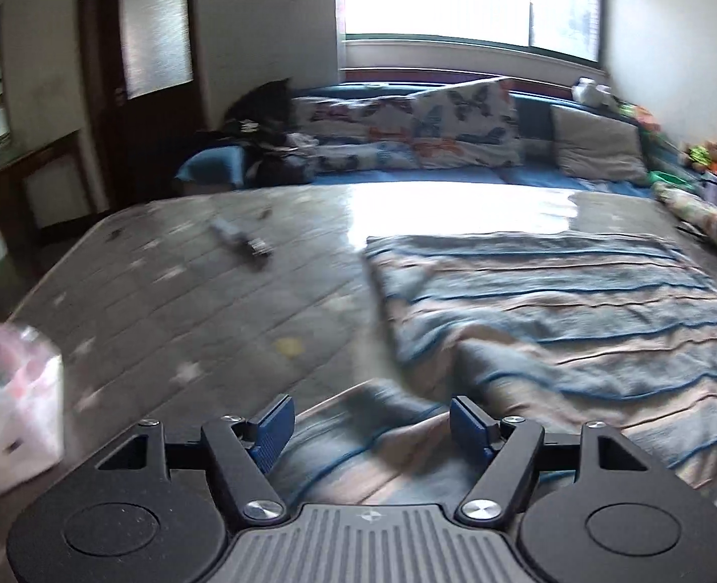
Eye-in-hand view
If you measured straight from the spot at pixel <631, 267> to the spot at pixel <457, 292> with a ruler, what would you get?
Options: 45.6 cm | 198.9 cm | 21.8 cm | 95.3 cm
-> 21.8 cm
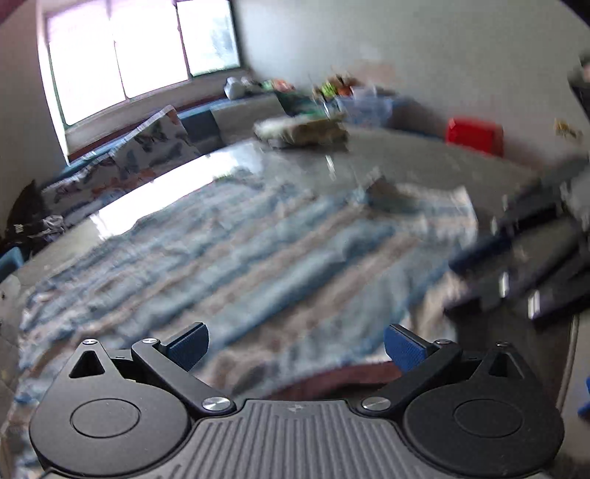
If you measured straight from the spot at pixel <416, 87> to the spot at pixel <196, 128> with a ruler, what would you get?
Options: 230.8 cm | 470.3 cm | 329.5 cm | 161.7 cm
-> 161.7 cm
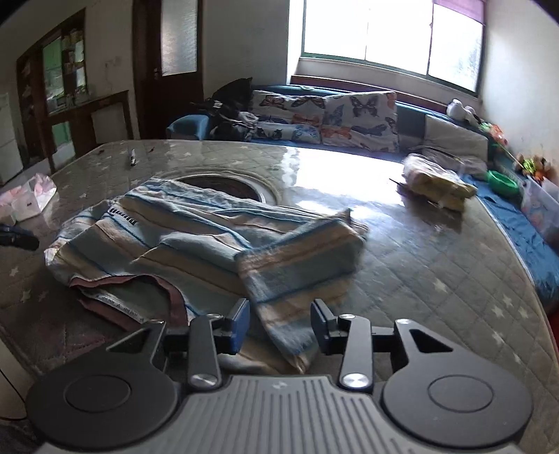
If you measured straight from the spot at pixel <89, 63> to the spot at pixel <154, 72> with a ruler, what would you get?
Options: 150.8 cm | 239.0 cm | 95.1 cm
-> 95.1 cm
